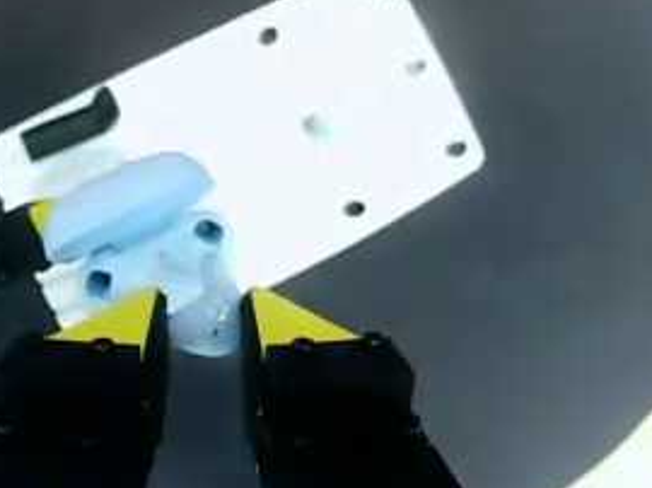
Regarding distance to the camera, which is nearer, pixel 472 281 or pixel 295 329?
pixel 295 329

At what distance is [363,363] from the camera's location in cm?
9.5

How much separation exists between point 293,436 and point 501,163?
0.31 metres

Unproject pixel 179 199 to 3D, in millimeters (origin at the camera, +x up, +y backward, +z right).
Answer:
(11, -127, -37)

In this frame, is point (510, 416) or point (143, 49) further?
point (510, 416)

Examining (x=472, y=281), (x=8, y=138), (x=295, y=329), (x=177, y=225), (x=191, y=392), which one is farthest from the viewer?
(x=472, y=281)

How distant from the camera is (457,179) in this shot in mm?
333

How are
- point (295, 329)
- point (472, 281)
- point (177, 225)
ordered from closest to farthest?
point (295, 329) → point (177, 225) → point (472, 281)

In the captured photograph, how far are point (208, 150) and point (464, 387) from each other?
0.25 meters

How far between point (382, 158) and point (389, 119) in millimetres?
25

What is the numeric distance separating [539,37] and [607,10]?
8.6 centimetres

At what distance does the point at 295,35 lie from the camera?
0.978ft

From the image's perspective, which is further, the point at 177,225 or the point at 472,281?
the point at 472,281

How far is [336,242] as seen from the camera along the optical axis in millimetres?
322

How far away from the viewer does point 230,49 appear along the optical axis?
0.955 feet

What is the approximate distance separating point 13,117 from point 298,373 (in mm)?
281

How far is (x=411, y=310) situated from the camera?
344mm

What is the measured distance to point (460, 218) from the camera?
343 millimetres

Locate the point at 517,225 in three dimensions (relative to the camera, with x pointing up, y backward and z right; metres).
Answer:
(0.006, -0.354, 0.139)

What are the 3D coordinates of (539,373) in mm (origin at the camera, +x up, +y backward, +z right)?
(-111, -377, 171)

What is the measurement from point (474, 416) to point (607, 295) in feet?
0.47

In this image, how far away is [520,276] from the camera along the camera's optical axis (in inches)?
14.18

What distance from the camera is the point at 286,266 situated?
317 mm
